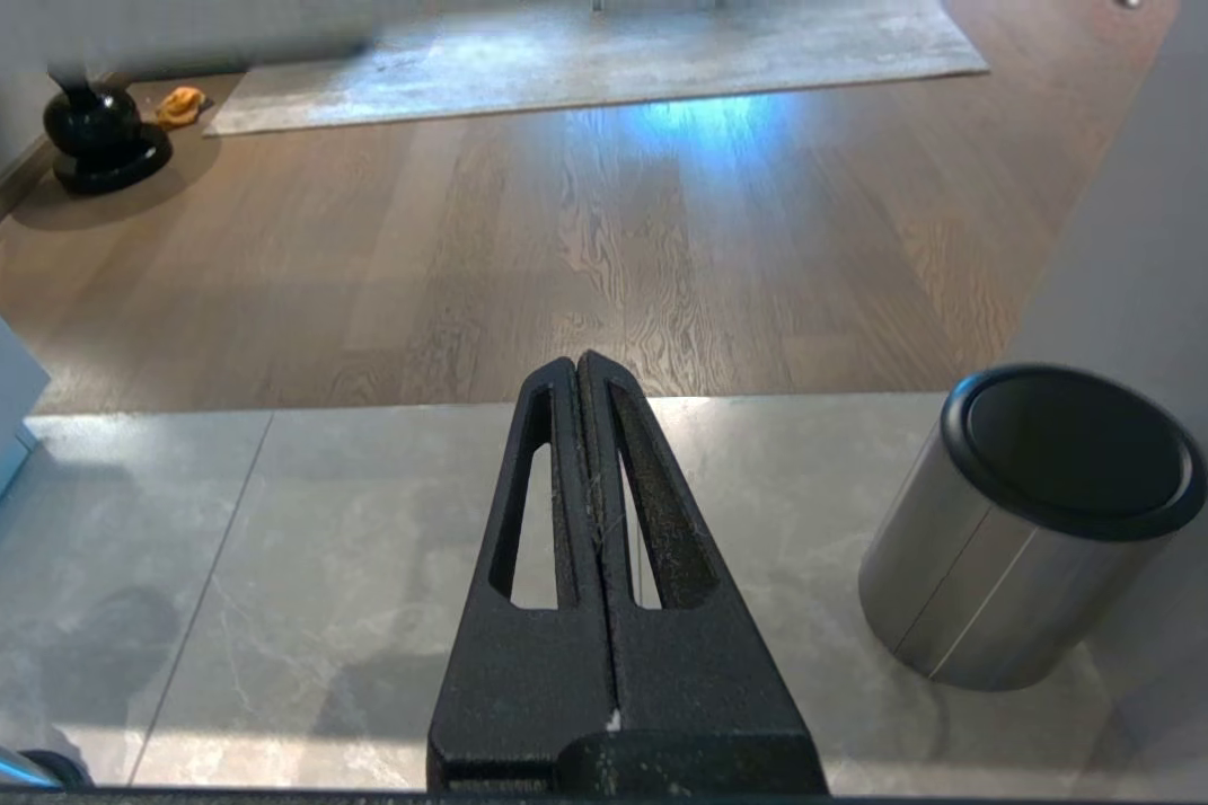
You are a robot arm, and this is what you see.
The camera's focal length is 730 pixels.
What's the real length of the steel cylinder, longest dimension?

Roughly 35.4 centimetres

Do you know how wide the steel cylinder is?

Roughly 23.3 centimetres

Compute the depth of the steel cylinder in camera coordinates.

Roughly 60.7 centimetres

